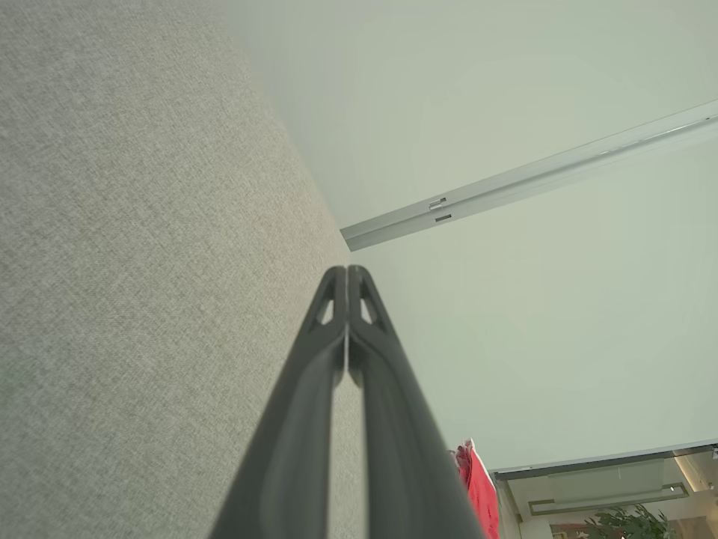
| camera proximity the point at (517, 96) vs the point at (136, 75) | The point at (136, 75) |
| the point at (366, 41) distance from lens | 22.2 inches |
| measured depth of the point at (397, 121) | 25.1 inches |
| camera distance difference the point at (176, 77) vs the point at (148, 125) | 1.4 inches |
| depth to the point at (259, 225) | 10.8 inches |
| range the point at (366, 41) to the point at (517, 96) | 10.3 inches |
